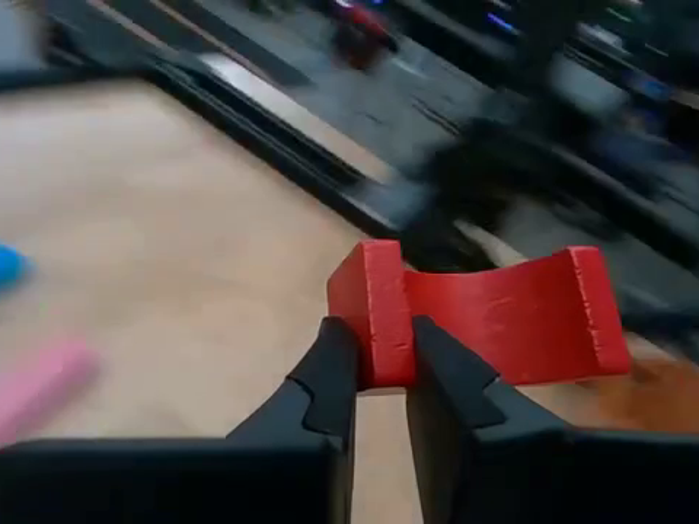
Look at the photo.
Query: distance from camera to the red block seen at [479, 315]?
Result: I'd say 115 millimeters.
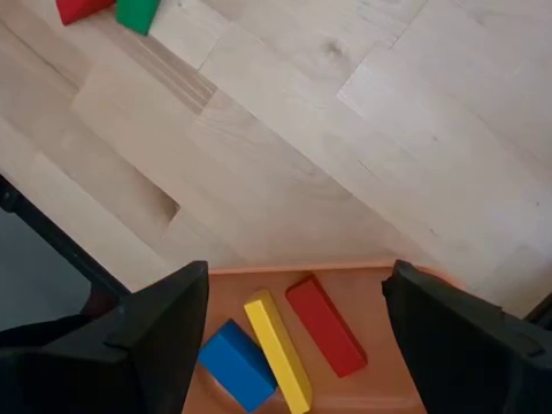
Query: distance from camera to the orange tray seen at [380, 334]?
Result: I'd say 284 millimeters.
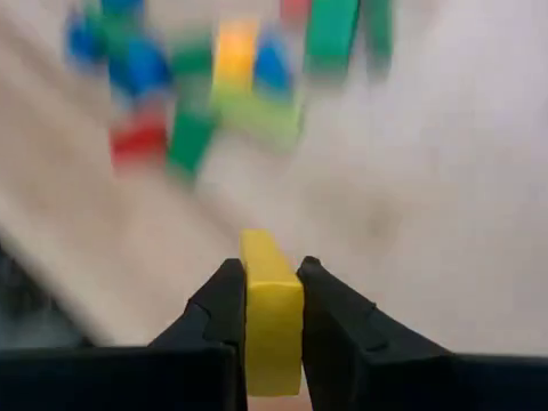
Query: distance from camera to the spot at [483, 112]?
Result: I'd say 260 millimeters.
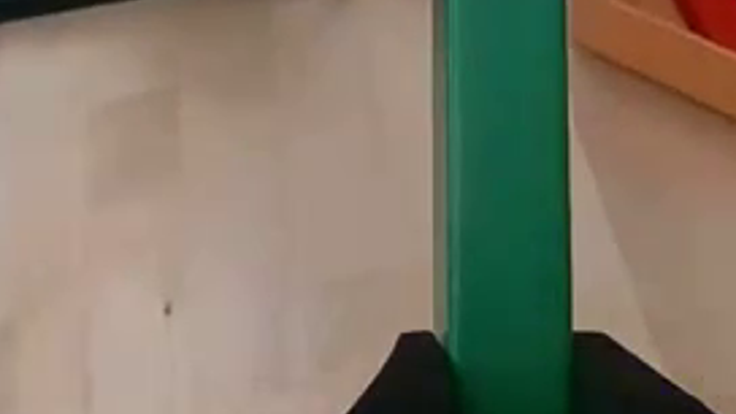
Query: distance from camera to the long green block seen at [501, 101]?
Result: I'd say 104 millimeters.
